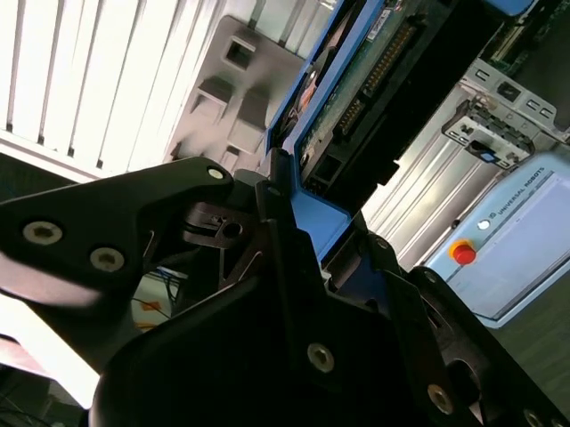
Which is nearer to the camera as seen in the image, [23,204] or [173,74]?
[23,204]

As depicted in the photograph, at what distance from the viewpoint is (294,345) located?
67 mm

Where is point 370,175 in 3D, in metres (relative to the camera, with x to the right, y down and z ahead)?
(0.032, -0.013, 0.130)

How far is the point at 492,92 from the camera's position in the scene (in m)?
0.277

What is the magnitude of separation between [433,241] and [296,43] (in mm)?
370

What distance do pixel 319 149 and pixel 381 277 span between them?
55mm

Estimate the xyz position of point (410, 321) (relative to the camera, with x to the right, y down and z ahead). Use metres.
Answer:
(0.032, 0.028, 0.089)

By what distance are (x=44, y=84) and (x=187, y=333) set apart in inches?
19.81

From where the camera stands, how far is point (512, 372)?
3.67 inches

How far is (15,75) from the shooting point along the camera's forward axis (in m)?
0.433

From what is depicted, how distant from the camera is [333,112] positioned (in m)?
0.137

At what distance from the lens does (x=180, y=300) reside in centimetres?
132.7

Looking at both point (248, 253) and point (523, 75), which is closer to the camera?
point (248, 253)

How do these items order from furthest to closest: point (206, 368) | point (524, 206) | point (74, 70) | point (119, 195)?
point (524, 206) → point (74, 70) → point (119, 195) → point (206, 368)

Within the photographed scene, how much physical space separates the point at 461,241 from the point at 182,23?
1.552ft

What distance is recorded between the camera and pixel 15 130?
0.469 metres

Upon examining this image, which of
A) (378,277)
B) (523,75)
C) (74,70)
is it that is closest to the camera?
(378,277)

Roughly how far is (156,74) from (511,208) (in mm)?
506

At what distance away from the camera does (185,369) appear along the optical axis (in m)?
0.060

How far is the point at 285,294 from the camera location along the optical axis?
0.077m

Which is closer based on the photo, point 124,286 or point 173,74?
point 124,286

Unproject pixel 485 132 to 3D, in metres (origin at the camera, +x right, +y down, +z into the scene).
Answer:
(0.192, -0.075, 0.333)

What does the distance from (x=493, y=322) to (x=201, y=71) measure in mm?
637
